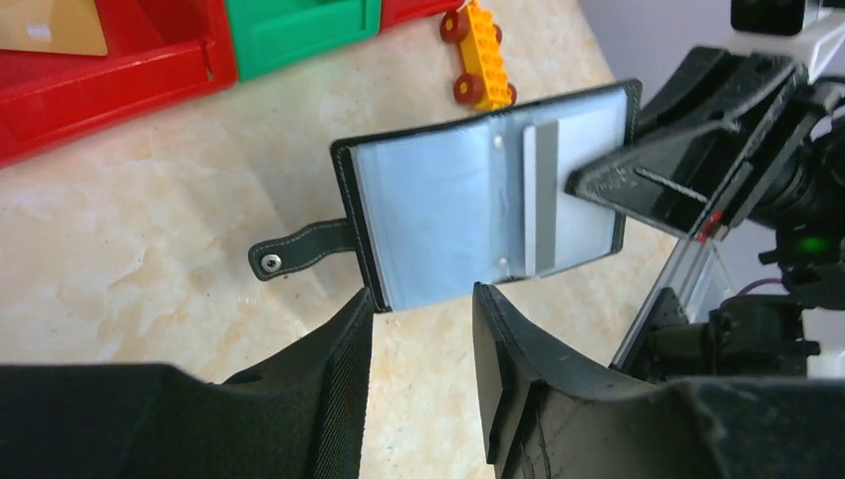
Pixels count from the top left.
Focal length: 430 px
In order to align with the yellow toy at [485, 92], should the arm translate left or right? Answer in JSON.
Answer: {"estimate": "right"}
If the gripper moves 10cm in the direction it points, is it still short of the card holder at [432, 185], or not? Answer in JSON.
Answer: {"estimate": false}
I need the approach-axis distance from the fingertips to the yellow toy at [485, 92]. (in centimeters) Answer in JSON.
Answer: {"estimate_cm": 27.3}
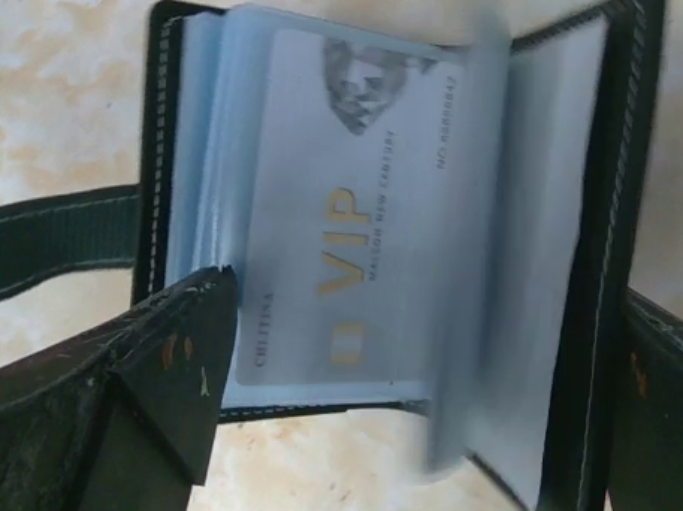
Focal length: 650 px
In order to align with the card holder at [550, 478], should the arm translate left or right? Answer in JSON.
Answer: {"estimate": "right"}
